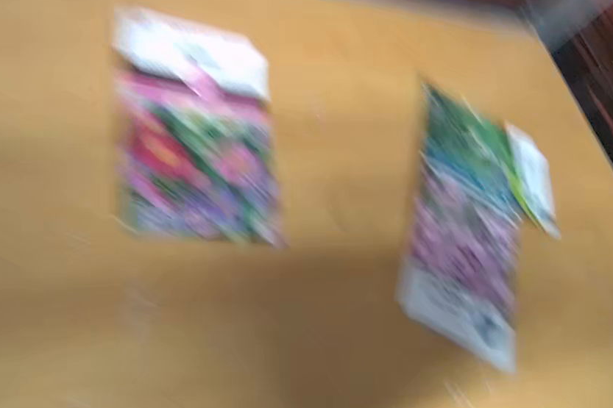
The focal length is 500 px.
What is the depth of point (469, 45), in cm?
64.4
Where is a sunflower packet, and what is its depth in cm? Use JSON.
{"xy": [198, 188], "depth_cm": 35.3}
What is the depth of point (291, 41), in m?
0.475
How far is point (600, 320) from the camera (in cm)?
51.4
